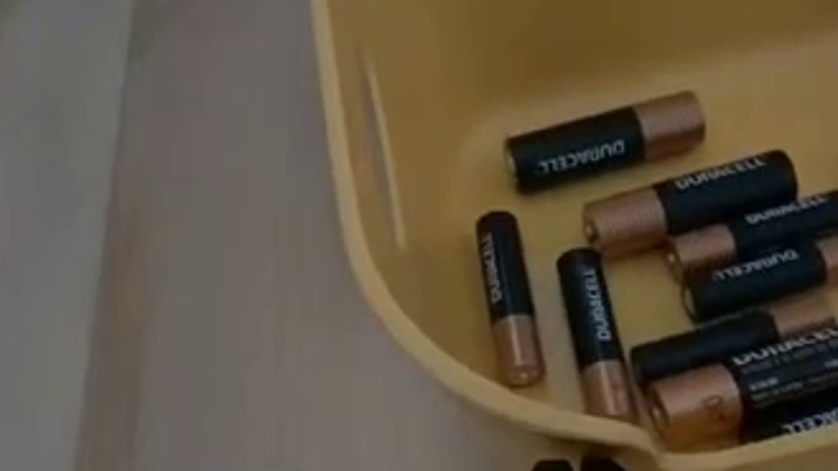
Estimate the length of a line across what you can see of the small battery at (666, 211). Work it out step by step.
Real size ≈ 5.0 cm
Edge pixels: (584, 236), (794, 173)
Size in the image = √((794 - 584)² + (236 - 173)²) = 219 px
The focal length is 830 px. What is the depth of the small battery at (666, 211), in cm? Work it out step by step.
Depth = focal length × real size / size in the image = 830 × 5.0 / 219 = 18.9 cm
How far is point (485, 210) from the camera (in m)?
0.209
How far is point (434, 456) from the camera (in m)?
0.181
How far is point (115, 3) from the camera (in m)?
0.275
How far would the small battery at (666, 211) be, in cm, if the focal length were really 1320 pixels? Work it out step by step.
Depth = focal length × real size / size in the image = 1320 × 5.0 / 219 = 30.1 cm
